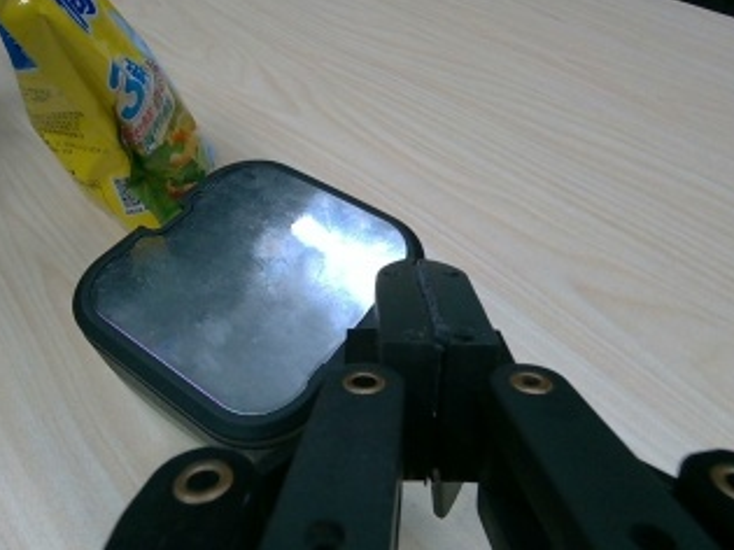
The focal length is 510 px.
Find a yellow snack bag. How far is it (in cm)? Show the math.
Location: (110, 117)
Edges: (35, 130), (151, 56)
Apparent size = √((151 − 35)² + (130 − 56)²) = 138 px
Physical size ≈ 5.4 cm
Distance from the camera = focal length × physical size / apparent size = 510 × 5.4 / 138 = 20.0 cm
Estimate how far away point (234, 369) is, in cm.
11.5
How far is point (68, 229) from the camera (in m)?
0.26
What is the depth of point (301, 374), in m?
0.10
